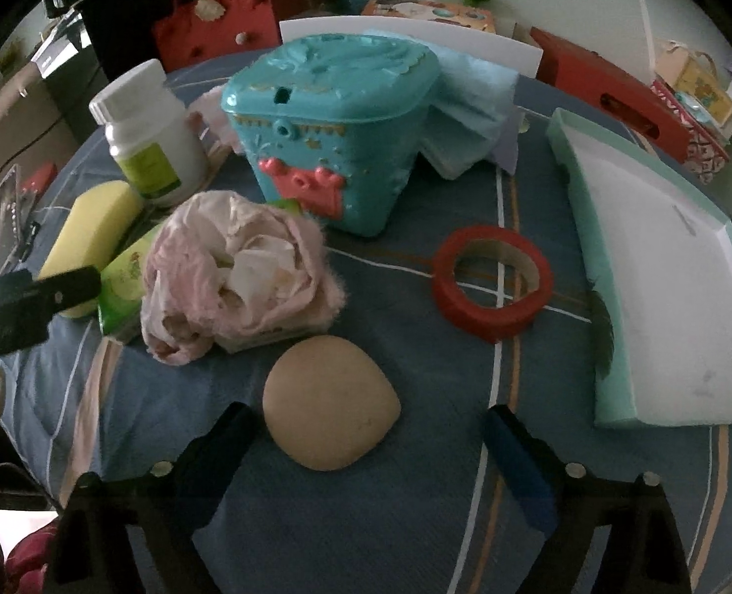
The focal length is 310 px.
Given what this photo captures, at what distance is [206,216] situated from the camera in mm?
105

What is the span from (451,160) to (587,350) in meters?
0.13

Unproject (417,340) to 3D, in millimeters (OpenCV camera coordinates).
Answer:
(22, 18, 128)

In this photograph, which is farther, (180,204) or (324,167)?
(180,204)

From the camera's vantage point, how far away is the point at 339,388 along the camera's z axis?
0.10 meters

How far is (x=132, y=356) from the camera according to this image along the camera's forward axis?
0.13 metres

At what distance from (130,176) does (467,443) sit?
243mm

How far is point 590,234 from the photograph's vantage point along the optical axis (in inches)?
5.20

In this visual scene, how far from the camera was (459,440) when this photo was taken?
0.11 meters

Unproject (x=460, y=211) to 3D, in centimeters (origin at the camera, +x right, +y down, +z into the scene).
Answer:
(5.2, -4.8, 16.0)

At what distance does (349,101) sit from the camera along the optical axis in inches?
3.23

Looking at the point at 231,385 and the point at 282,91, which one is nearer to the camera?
the point at 282,91

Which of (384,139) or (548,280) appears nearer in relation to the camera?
(384,139)

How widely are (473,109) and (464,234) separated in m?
0.07

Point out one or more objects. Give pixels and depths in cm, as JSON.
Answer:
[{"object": "crumpled pink cloth", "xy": [231, 273], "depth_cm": 9.5}, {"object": "teal lidded box", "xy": [335, 134], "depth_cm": 9.3}, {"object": "shallow mint-rimmed tray", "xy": [608, 278], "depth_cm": 11.1}, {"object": "red tape roll", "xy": [493, 283], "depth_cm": 14.0}]

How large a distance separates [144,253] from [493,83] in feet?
0.64

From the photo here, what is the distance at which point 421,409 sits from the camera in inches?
4.50

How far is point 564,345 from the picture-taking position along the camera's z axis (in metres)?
0.12
